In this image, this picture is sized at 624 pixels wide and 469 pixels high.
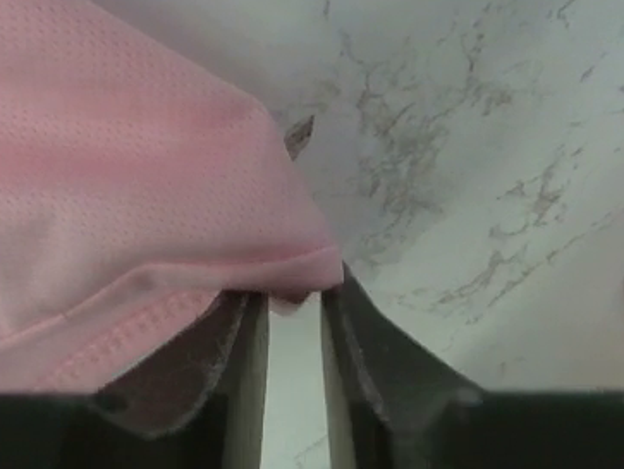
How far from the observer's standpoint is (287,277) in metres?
0.155

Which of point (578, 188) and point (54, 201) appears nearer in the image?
point (54, 201)

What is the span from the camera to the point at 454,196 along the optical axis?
0.171 metres

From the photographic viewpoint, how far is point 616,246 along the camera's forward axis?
0.197m

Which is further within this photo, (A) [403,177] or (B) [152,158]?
(A) [403,177]

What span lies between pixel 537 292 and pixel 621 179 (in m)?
0.040

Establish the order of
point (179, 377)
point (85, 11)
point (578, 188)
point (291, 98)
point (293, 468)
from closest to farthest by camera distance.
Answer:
point (179, 377)
point (85, 11)
point (291, 98)
point (578, 188)
point (293, 468)

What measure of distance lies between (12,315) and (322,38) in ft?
0.298

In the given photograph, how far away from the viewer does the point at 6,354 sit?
154 mm

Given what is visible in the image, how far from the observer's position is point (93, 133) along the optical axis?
5.34 inches

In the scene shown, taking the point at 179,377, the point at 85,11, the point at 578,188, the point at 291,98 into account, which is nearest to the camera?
the point at 179,377

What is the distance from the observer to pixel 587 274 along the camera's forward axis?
19.9cm

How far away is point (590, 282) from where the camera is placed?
20.1 cm

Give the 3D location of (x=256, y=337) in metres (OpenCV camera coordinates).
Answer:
(-0.009, 0.016, 0.109)

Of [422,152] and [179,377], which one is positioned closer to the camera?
[179,377]

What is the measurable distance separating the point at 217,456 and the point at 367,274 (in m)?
0.116

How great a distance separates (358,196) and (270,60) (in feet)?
0.135

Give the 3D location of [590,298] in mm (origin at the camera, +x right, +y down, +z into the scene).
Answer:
(83, 19, 204)

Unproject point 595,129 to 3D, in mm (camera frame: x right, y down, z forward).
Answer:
(74, -27, 174)

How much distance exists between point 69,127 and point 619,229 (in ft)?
0.495

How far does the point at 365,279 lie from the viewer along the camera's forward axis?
0.177 metres

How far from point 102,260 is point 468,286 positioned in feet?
0.323

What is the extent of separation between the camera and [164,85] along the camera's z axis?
13.5cm
